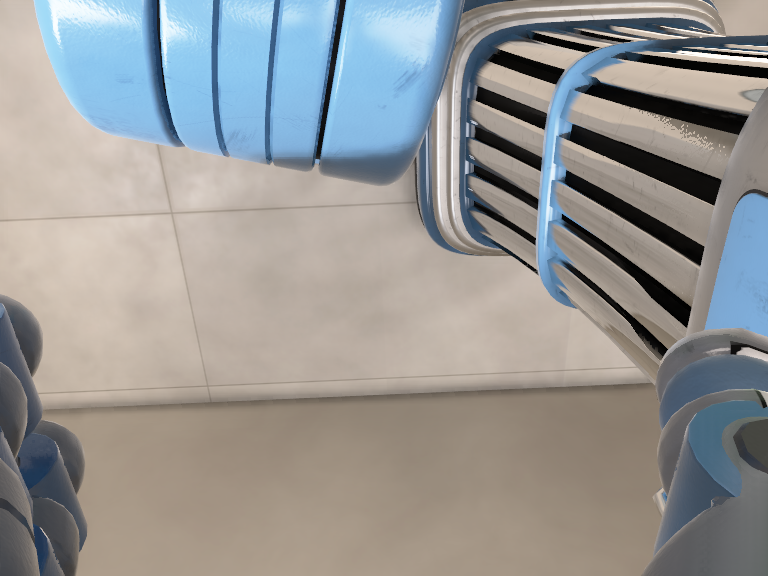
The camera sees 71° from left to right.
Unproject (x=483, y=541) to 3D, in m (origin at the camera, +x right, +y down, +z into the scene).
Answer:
(0.177, 0.451, 0.955)

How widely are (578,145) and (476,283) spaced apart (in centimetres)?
72.9

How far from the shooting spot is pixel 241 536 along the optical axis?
0.99 m

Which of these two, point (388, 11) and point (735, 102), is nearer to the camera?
point (388, 11)

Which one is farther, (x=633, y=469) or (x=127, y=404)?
(x=127, y=404)

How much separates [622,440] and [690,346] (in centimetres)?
121.6

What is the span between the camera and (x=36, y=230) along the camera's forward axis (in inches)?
46.53

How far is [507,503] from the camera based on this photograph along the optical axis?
103.2cm

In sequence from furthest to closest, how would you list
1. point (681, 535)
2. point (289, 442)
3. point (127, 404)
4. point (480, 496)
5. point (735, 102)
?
point (127, 404) > point (289, 442) > point (480, 496) > point (735, 102) > point (681, 535)

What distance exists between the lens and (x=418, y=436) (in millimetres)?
1220

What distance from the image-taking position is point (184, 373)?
1.34 metres

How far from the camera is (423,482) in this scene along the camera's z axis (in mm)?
1091

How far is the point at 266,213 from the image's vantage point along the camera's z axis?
1.18 meters

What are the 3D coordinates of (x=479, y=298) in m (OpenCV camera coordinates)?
(0.225, 0.025, 1.268)

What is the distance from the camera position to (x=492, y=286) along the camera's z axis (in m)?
1.26

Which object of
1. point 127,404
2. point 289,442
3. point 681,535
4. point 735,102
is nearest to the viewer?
point 681,535

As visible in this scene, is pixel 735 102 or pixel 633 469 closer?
pixel 735 102

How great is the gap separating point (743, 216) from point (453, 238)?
2.516ft

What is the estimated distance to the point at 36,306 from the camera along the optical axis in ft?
4.12

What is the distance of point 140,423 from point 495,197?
1.02 m

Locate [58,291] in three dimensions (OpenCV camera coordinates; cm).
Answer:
(-75.3, 0.8, 124.2)

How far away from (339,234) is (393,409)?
1.477ft

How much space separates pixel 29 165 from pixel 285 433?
2.610ft
